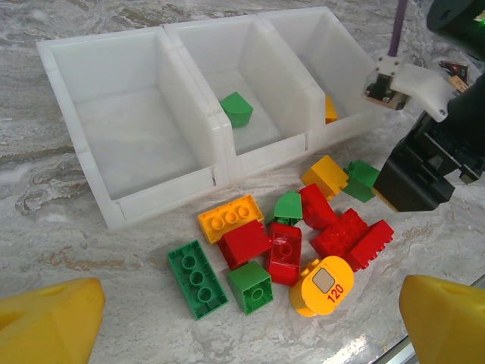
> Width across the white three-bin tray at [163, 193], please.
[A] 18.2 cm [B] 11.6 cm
A
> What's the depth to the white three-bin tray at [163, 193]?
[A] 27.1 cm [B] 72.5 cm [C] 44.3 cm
A
